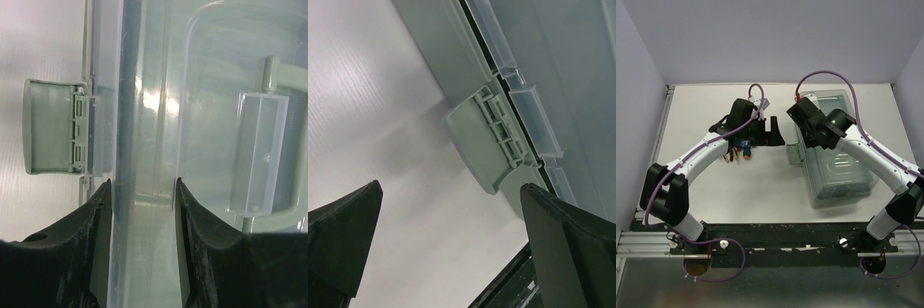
**From where this photo was taken, how far away is the spot at 513,169?**
~248 millimeters

**Depth to the latch @ 477,144, please.**
~224 millimeters

**Compute the depth difference, the spot at 373,16 minus the spot at 507,89.**
~39 millimeters

**In the actual world, the latch @ 477,144 is how far from the spot at 531,275?**
~323 millimeters

